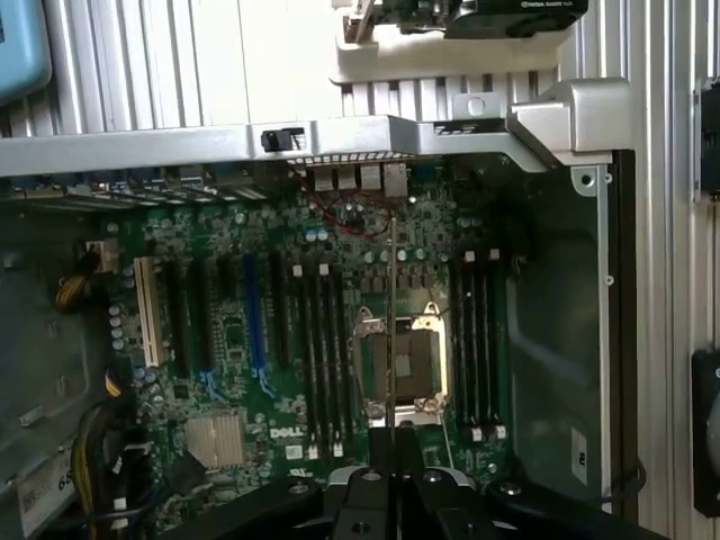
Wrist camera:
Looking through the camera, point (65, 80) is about 14 in away.
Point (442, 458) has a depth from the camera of 15 in.
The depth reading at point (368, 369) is 15 in.
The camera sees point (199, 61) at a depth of 14 in.
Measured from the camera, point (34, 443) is 11 in away.
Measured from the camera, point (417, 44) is 14 in away.
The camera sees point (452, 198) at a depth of 14 in.
